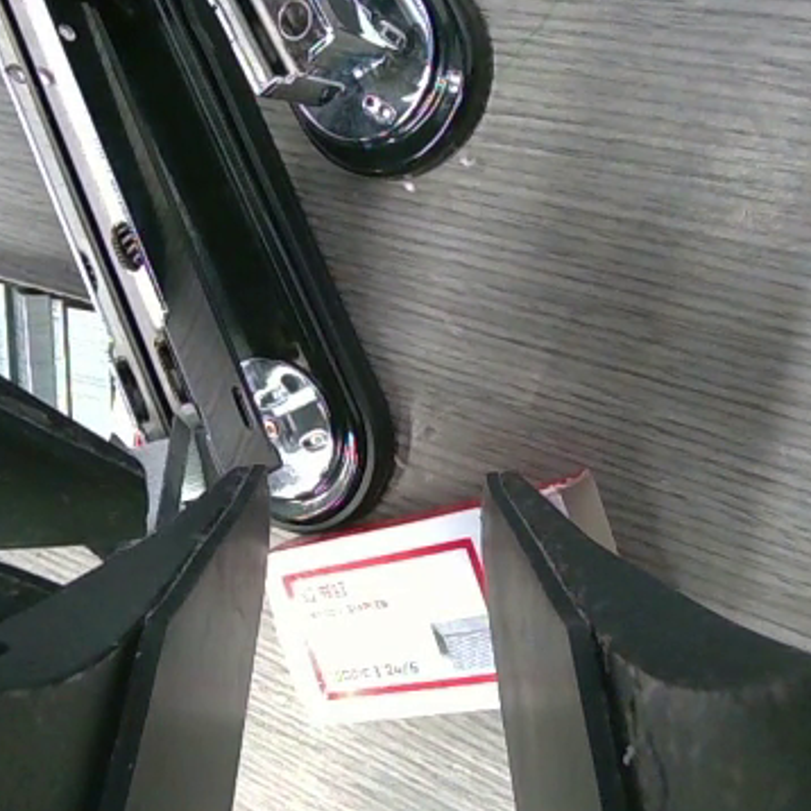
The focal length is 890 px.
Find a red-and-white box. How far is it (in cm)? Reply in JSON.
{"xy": [388, 624], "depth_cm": 16.2}
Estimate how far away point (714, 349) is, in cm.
14.3
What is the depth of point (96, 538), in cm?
13.6
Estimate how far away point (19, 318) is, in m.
0.207
